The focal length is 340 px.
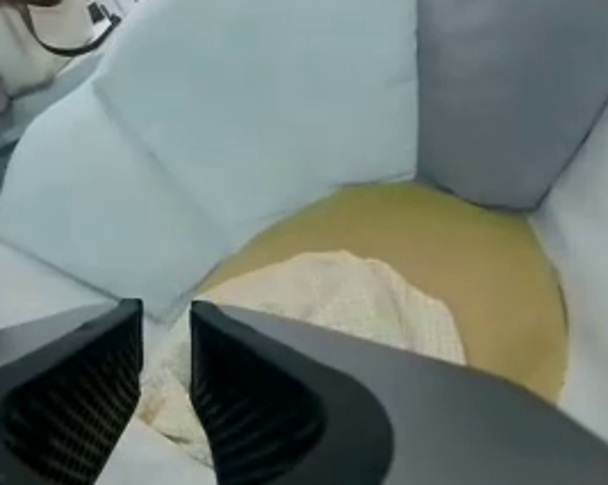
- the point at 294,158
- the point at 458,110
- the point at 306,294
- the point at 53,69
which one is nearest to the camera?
the point at 306,294

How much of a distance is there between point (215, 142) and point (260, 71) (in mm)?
105

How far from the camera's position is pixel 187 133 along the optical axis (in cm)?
39.9

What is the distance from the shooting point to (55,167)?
35.0cm

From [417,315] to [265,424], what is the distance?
0.687ft

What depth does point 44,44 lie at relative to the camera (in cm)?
44.0

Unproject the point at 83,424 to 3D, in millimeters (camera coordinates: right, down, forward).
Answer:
(-50, 50, 75)

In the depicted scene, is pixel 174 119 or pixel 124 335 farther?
pixel 174 119

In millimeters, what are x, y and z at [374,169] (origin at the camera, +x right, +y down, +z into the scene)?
(86, -83, 428)

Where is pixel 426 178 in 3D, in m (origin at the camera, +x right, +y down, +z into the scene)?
(0.145, -0.068, 0.421)

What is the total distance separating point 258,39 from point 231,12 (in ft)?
0.181

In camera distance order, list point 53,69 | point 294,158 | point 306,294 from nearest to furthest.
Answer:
point 306,294
point 294,158
point 53,69

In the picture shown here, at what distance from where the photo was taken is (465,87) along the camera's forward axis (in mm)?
348

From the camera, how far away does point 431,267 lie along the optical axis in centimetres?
35.7

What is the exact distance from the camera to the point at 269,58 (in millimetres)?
378

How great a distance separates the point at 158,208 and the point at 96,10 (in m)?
0.487

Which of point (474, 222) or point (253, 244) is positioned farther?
point (253, 244)

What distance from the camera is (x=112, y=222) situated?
0.368 m

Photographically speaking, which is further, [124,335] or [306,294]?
[306,294]

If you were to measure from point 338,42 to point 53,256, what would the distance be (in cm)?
42.9

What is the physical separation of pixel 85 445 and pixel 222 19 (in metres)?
0.445

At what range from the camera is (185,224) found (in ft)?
1.339

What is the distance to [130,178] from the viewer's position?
1.255 ft
